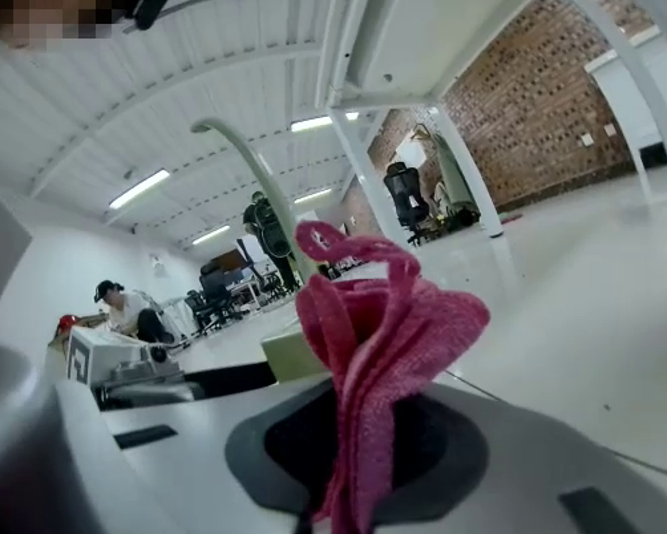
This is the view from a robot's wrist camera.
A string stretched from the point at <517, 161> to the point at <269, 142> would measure 12.8 feet.
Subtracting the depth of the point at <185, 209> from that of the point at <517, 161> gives -9.3 feet.
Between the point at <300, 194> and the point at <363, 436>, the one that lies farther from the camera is the point at <300, 194>.
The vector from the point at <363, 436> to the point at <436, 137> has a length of 9.7 feet.
